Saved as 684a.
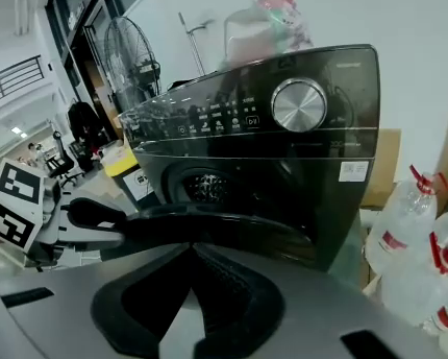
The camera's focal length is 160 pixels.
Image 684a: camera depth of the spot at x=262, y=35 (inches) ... 6
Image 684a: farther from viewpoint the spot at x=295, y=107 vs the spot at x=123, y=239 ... spot at x=123, y=239
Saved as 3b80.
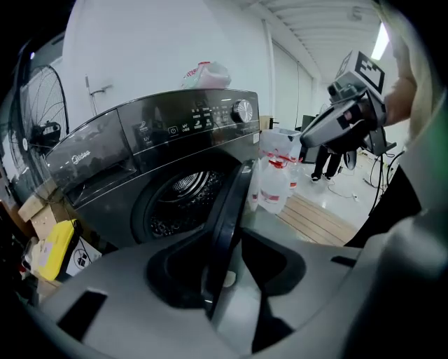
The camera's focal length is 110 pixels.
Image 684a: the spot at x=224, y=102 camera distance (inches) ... 8
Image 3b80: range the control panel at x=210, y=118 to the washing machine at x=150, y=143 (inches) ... 5
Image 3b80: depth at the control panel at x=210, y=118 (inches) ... 9
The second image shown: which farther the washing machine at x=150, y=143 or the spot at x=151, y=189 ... spot at x=151, y=189
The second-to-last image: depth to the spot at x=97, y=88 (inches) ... 79
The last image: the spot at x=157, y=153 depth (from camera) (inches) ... 7
